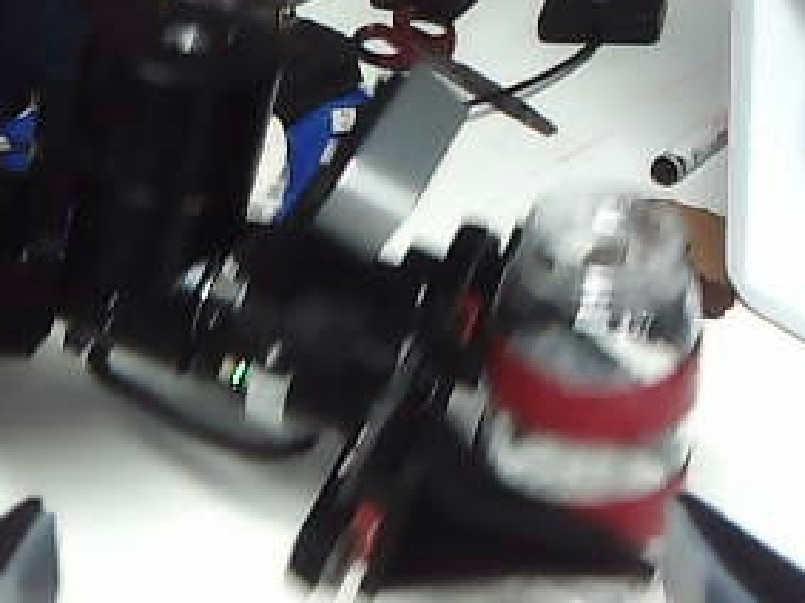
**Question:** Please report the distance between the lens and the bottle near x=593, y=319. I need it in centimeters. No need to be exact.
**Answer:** 37 cm

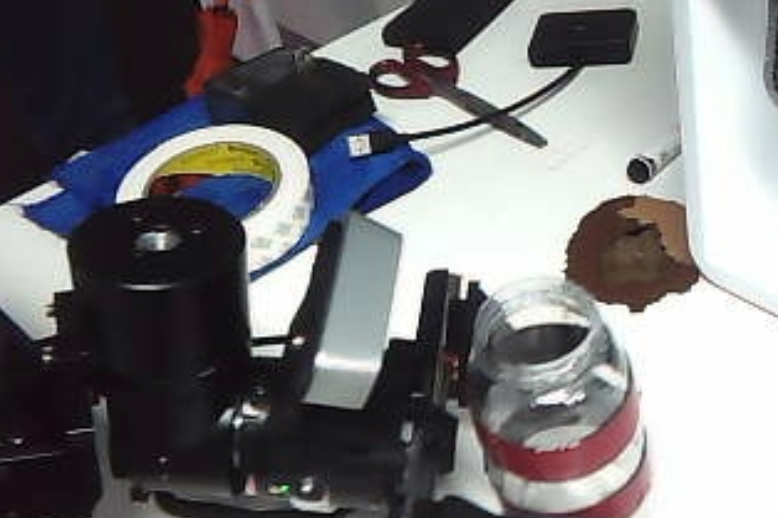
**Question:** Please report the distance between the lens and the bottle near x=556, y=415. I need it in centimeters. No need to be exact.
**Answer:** 42 cm

